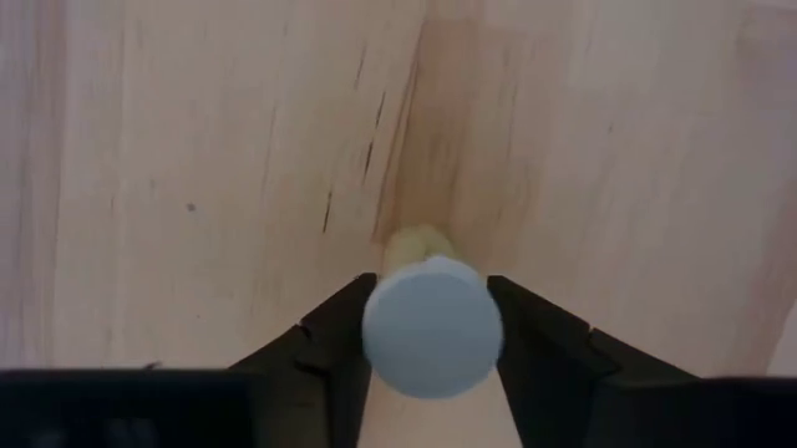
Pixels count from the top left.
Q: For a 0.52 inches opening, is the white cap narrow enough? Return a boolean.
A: false
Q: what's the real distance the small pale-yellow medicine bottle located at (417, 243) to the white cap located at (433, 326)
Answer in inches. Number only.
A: 2.0
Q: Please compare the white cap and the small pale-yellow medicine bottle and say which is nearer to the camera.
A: white cap
